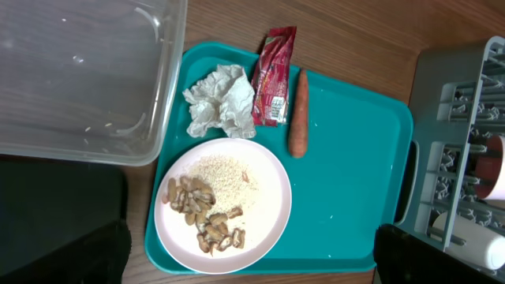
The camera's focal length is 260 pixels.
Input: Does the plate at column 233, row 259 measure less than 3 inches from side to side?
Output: Nope
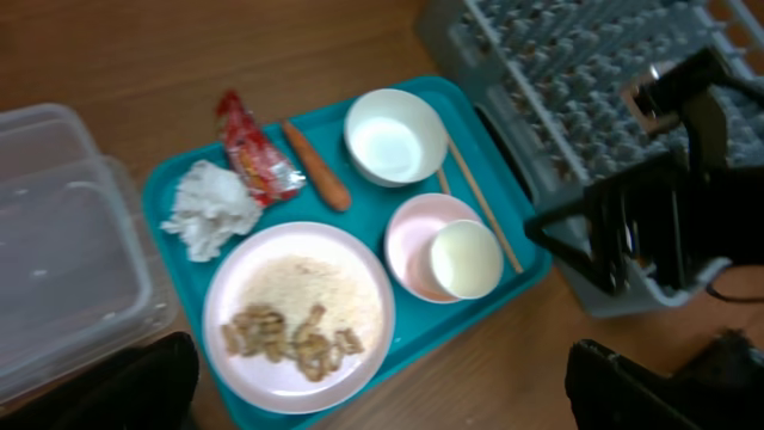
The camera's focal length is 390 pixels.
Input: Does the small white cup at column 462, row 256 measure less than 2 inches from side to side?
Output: Nope
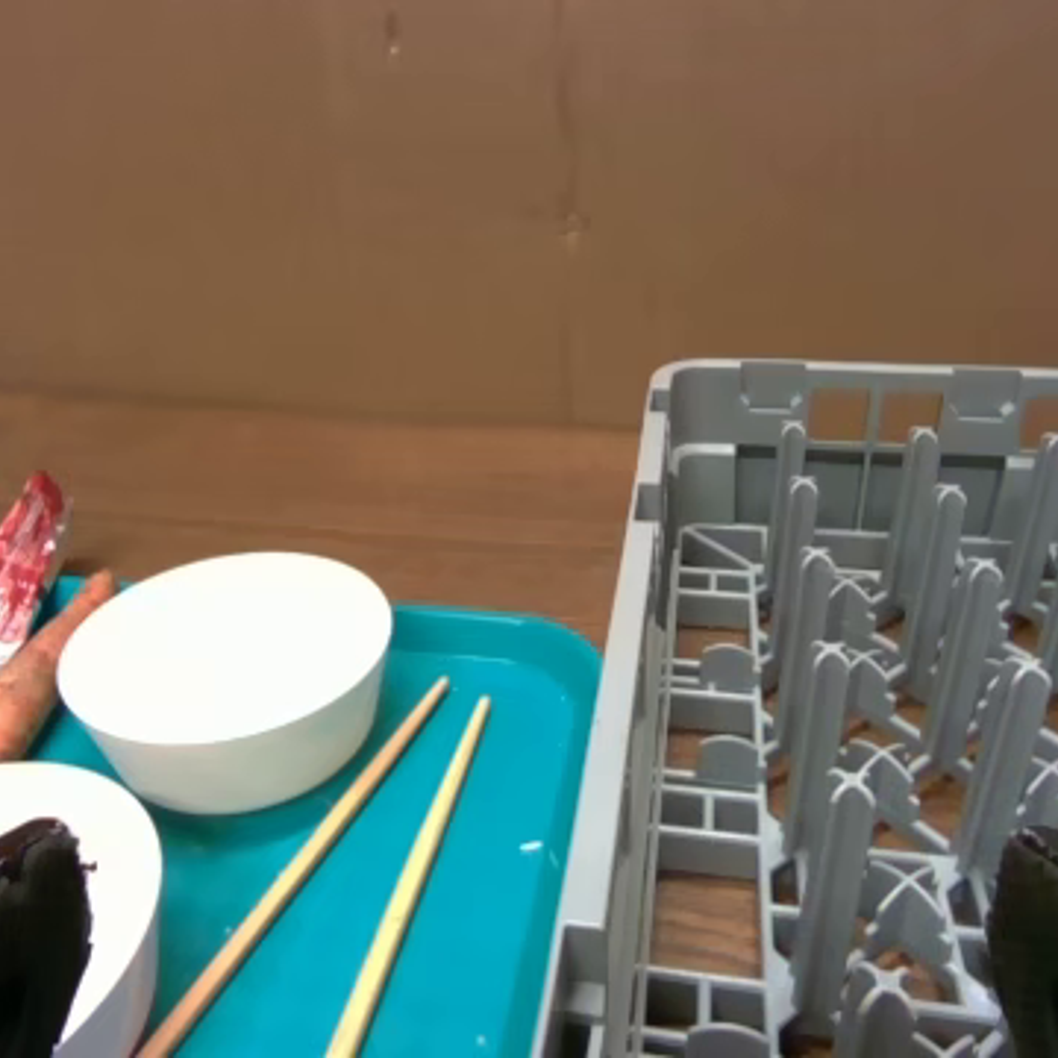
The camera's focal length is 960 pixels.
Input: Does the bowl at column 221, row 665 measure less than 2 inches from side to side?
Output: Nope
